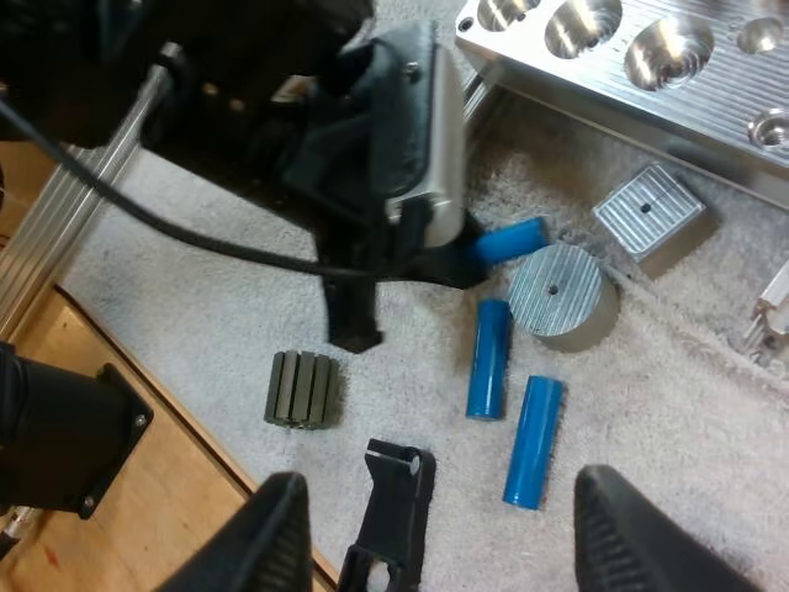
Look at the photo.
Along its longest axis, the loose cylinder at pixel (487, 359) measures 6 cm.
